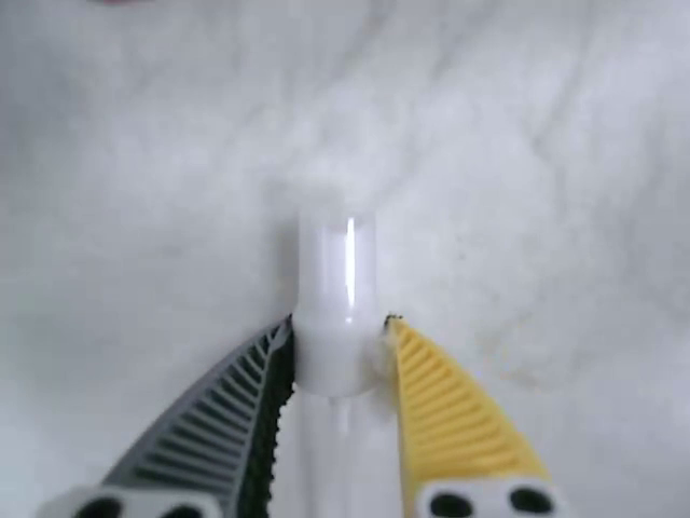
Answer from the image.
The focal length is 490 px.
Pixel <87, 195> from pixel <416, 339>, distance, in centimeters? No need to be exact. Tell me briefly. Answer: approx 10 cm
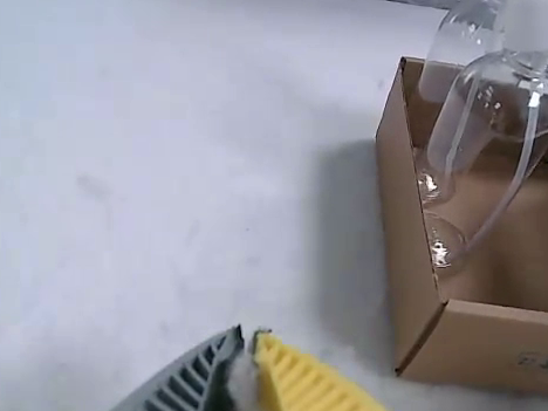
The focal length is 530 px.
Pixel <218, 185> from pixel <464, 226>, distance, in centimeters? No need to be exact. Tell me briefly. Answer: approx 14 cm
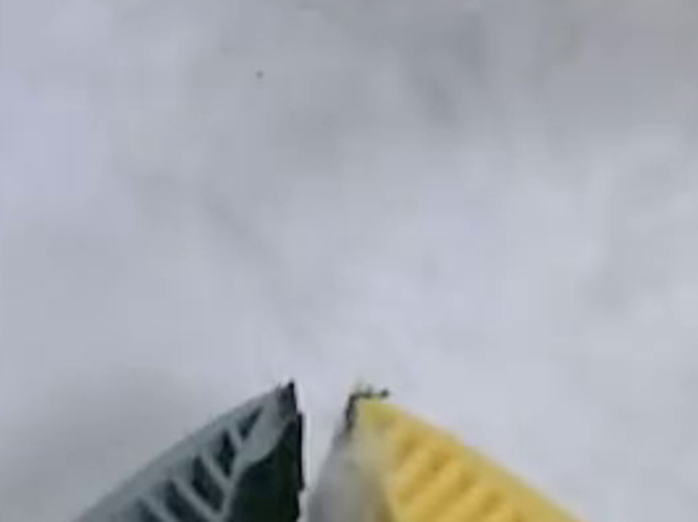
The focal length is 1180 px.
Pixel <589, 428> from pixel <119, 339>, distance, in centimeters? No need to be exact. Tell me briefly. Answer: approx 7 cm
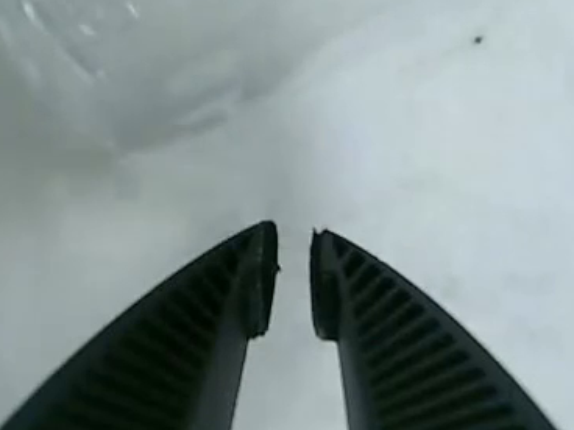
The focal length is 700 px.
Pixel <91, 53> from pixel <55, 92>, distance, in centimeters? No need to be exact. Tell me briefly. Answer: approx 1 cm
